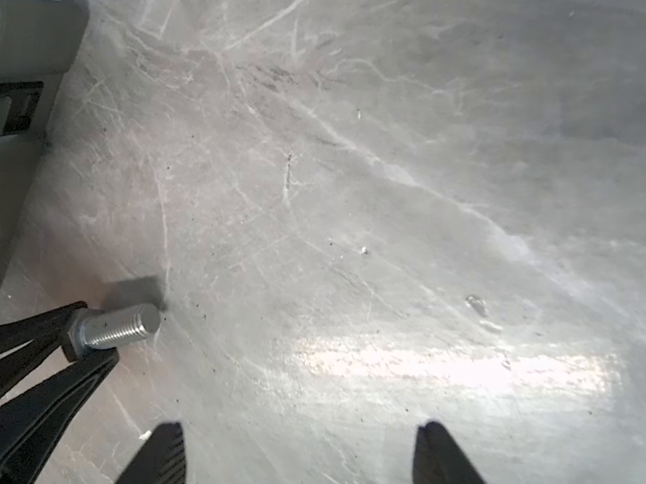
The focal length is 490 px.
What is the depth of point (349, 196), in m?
0.179
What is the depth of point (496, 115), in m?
0.149
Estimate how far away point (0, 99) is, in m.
0.213
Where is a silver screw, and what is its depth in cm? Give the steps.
Position in the image: (99, 329)
Endpoints: (69, 332), (160, 322)
Size in the image = √((160 - 69)² + (332 - 322)²) = 92 px
Actual size ≈ 4.6 cm
Depth = focal length · actual size / size in the image = 490 · 4.6 / 92 = 24.5 cm
